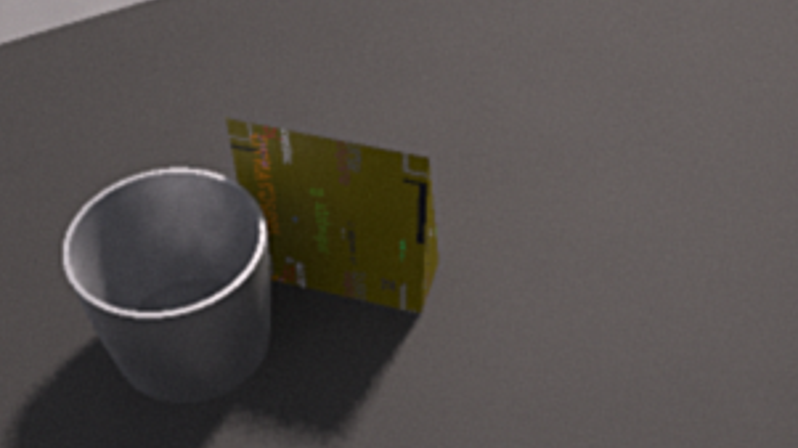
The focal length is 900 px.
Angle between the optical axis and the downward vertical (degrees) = 43
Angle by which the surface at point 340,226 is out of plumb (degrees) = 0
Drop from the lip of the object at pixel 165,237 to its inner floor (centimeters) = 5.9
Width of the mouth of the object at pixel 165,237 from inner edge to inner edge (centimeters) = 6.8
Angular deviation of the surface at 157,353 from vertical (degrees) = 4
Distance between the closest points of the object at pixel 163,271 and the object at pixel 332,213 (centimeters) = 0.4
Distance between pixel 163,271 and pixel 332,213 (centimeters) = 8.3
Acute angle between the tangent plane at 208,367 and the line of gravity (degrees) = 5
